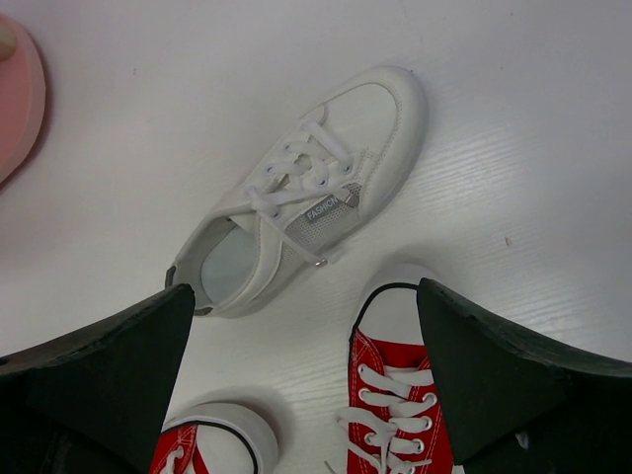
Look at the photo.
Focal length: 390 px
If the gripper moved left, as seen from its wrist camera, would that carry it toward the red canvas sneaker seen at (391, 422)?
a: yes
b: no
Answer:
b
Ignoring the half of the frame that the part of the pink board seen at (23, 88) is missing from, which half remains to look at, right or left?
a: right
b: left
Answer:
b
